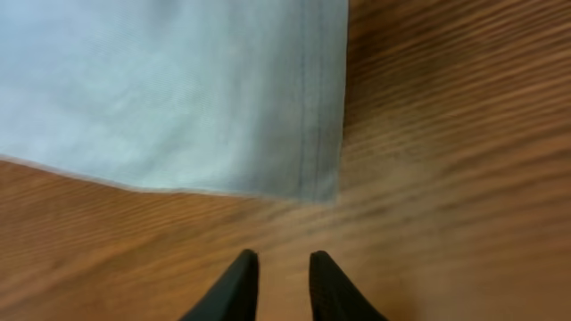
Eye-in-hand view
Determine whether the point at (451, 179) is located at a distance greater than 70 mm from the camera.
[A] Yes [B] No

[A]

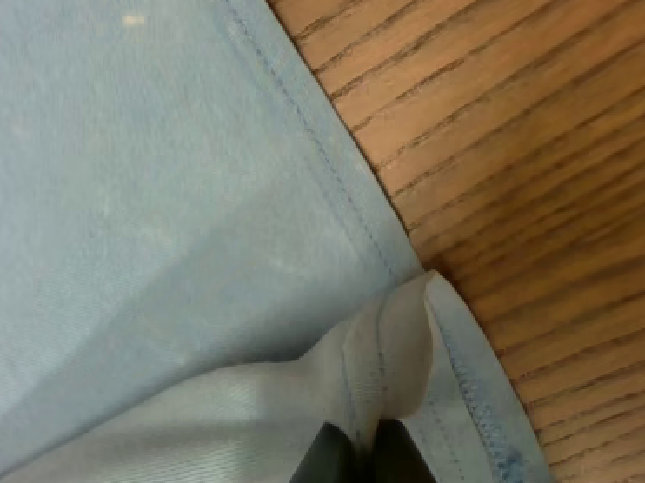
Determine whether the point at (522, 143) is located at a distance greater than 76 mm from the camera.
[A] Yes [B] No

[A]

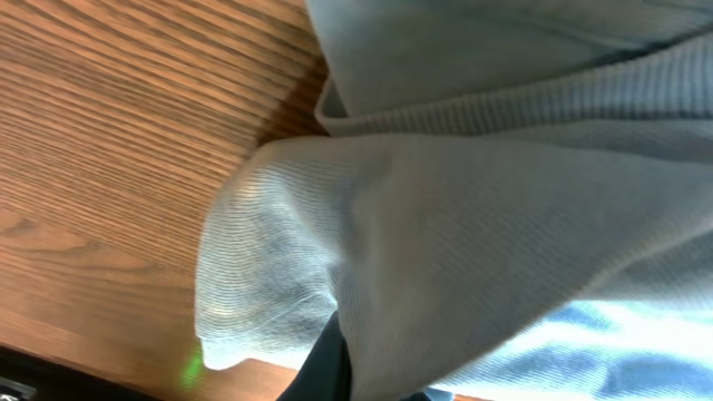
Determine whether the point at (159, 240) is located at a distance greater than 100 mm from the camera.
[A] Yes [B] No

[A]

